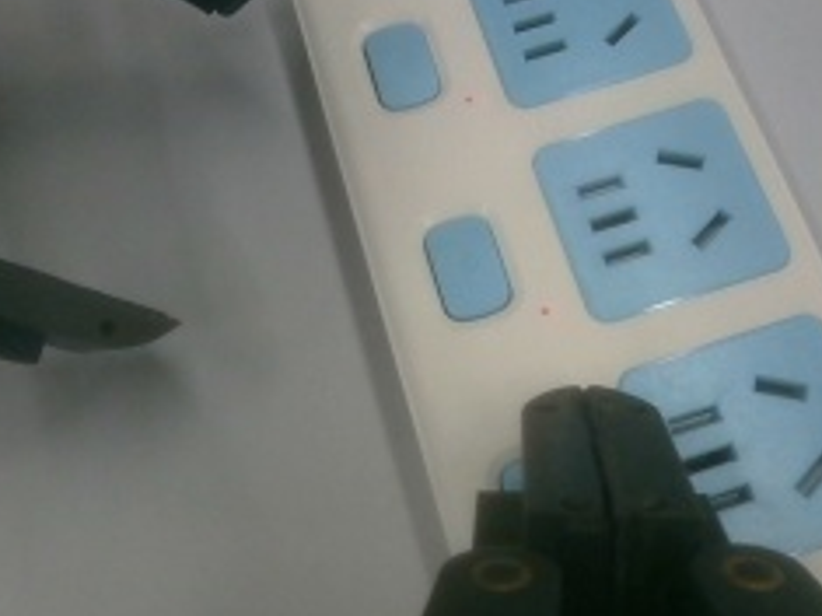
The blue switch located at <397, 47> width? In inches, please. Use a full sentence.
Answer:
For the blue switch located at <397, 47>, the width is 0.4 inches.
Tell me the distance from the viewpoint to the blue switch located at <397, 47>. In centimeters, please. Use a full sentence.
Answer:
The range from the camera to the blue switch located at <397, 47> is 13.8 centimeters.
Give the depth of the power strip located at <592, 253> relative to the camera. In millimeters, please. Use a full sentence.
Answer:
The power strip located at <592, 253> lies at roughly 125 millimeters from the camera.
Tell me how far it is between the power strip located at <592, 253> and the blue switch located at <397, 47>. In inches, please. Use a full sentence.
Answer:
The power strip located at <592, 253> and the blue switch located at <397, 47> are 2.1 inches apart.
